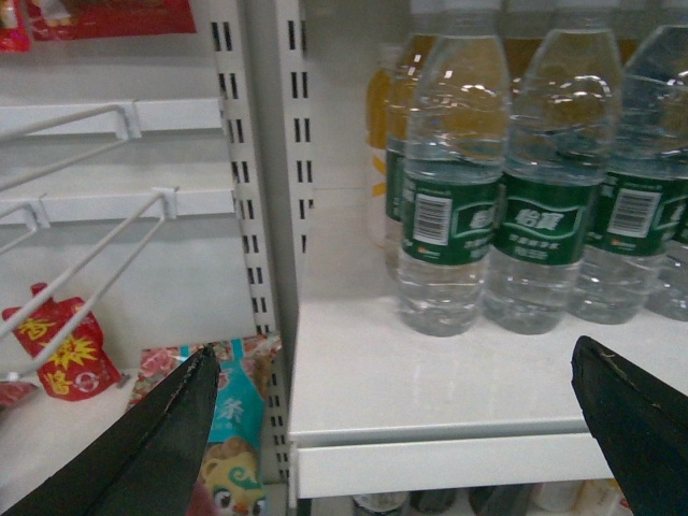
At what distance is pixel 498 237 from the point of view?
0.301 m

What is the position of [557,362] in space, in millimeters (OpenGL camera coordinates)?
(139, -65, -295)

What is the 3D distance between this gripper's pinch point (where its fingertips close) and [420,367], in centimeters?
20.2

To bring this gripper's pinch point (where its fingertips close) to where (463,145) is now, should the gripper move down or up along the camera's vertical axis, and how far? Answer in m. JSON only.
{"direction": "up", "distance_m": 0.095}

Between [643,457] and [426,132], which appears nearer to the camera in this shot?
[643,457]

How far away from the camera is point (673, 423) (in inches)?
2.89

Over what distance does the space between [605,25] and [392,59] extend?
0.542ft

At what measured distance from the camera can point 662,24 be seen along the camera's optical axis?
0.258m

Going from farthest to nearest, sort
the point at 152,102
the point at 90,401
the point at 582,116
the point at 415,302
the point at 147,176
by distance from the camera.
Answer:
the point at 90,401 → the point at 147,176 → the point at 152,102 → the point at 415,302 → the point at 582,116

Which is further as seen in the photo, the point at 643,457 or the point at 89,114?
the point at 89,114

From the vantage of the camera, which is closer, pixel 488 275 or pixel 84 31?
pixel 488 275

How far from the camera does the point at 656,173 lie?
26.9cm

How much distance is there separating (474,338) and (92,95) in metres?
0.449

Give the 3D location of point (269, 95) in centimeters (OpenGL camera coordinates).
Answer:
(-9.9, 20.4, -50.5)

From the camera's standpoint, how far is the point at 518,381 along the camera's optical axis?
281mm

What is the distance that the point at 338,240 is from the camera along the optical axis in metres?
0.465

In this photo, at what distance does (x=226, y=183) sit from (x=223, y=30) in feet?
0.538

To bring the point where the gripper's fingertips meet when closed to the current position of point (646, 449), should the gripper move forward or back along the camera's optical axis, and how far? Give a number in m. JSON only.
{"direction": "back", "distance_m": 0.021}

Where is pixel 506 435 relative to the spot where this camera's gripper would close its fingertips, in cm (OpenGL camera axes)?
(8.2, -7.7, -15.5)

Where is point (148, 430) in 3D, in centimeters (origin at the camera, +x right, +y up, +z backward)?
(-3.4, -2.7, -7.2)

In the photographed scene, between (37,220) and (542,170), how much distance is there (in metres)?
0.523

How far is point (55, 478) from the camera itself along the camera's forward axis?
0.063m

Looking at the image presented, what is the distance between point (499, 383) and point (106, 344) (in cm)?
55.5

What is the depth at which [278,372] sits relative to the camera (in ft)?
2.271

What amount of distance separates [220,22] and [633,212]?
1.383 ft

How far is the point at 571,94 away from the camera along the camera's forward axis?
0.246 meters

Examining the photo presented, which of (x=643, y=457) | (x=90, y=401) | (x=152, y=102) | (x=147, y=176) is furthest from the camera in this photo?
(x=90, y=401)
